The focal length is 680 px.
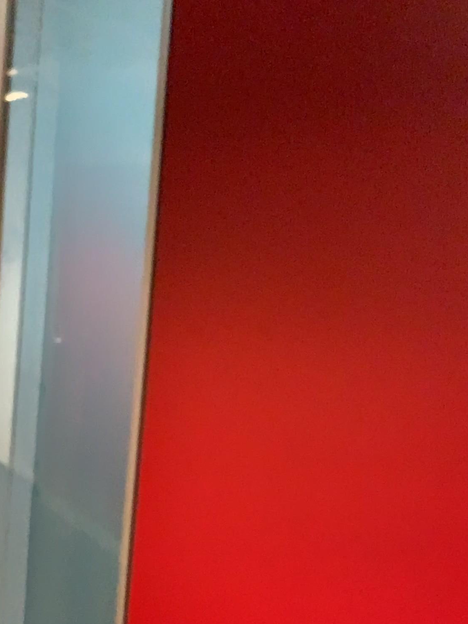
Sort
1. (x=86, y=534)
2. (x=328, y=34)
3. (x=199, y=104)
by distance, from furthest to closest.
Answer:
(x=86, y=534) → (x=199, y=104) → (x=328, y=34)

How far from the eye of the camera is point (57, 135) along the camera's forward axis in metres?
1.19

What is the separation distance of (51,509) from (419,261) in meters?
0.95

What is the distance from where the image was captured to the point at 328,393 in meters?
0.61

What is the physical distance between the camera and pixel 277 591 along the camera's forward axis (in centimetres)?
65

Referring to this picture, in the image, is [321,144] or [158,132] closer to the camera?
[321,144]

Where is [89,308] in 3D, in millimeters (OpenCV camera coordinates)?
(-245, -6, 1155)

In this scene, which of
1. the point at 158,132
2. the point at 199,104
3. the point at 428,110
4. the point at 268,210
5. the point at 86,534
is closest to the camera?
the point at 428,110

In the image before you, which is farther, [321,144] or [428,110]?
[321,144]

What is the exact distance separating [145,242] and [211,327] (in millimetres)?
159

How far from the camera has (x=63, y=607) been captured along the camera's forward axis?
1.21 meters

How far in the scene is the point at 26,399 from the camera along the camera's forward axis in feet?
3.95

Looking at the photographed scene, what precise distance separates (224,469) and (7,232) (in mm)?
654

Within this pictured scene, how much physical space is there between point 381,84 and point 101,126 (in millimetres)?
642

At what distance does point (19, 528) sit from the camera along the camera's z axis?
1.21 m

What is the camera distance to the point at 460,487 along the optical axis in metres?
0.51

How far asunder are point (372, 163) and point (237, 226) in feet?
0.57

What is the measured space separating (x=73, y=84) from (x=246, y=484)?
0.80 metres

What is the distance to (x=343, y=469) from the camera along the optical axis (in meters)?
0.59

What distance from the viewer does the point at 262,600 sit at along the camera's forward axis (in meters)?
0.66

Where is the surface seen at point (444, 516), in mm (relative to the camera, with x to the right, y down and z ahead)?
(160, 155, 517)

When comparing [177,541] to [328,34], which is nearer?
[328,34]

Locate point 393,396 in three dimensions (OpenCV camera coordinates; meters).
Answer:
(0.13, 0.07, 0.55)
